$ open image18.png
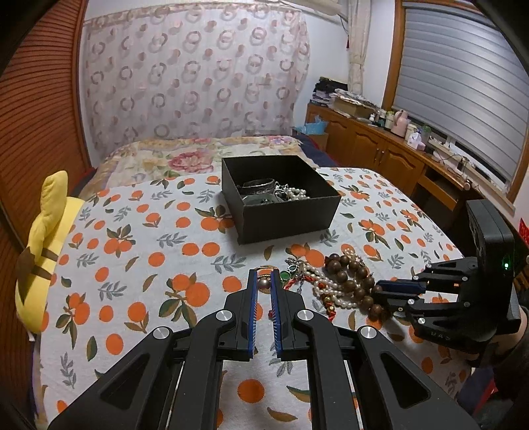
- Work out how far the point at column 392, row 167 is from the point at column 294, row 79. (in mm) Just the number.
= 1380
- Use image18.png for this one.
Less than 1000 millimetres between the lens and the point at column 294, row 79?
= No
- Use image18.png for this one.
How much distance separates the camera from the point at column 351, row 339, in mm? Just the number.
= 69
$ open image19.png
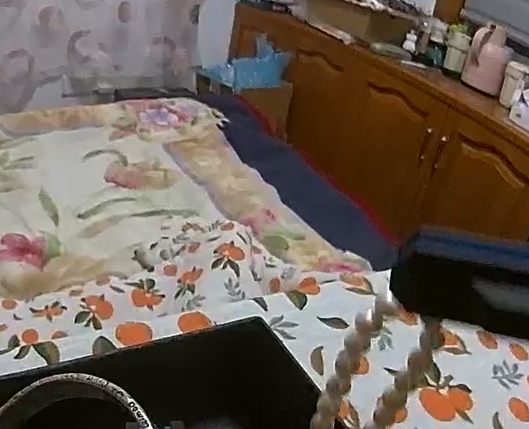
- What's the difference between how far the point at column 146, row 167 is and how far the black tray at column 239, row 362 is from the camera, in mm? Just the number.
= 848
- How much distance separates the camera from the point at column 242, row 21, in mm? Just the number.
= 2158
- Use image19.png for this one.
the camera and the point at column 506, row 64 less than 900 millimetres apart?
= No
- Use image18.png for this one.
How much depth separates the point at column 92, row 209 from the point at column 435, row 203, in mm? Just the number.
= 892
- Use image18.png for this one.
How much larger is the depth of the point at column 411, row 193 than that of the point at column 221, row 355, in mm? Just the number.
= 1069
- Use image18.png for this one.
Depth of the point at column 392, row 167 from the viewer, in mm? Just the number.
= 1250
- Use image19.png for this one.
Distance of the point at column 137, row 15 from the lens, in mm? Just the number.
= 1901
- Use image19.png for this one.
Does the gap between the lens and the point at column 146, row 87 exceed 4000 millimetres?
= No
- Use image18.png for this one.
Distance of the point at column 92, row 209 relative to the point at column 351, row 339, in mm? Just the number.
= 384
